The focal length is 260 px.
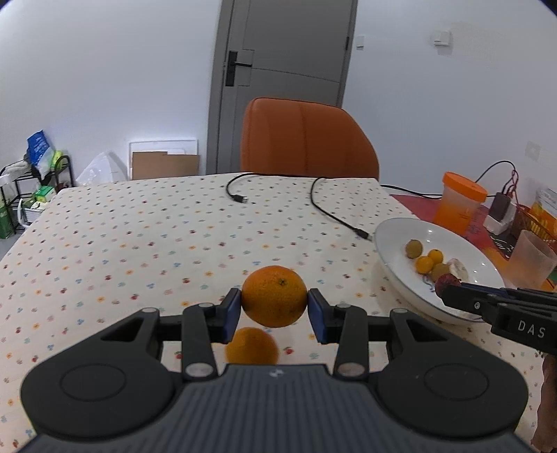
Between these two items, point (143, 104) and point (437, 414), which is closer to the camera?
point (437, 414)

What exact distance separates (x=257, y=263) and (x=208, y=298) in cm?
7.4

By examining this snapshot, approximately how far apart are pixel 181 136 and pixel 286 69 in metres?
0.801

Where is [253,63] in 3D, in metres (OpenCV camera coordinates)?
(-0.139, -1.046, 1.355)

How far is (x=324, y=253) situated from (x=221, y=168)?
1.496 metres

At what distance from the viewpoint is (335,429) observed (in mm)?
40

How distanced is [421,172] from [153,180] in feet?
3.564

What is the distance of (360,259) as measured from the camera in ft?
1.070

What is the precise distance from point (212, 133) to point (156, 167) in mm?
419

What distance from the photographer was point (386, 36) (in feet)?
3.455

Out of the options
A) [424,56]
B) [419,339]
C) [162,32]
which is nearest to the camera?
[419,339]

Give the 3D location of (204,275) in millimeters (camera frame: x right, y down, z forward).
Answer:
(-75, 45, 265)

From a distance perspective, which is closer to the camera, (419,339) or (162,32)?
(419,339)

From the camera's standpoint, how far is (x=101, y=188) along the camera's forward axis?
0.407 m

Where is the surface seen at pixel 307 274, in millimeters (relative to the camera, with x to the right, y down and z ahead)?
(35, 47, 284)

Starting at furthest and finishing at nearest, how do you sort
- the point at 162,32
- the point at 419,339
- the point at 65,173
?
the point at 65,173 → the point at 162,32 → the point at 419,339

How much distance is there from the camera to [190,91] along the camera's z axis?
1.373 meters

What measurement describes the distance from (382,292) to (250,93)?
1.542m

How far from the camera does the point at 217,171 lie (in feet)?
5.528

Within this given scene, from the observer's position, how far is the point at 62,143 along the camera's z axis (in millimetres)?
1238

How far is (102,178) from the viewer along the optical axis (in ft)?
4.149

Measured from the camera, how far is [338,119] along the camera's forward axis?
0.718 meters

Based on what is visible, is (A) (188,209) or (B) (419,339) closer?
(B) (419,339)
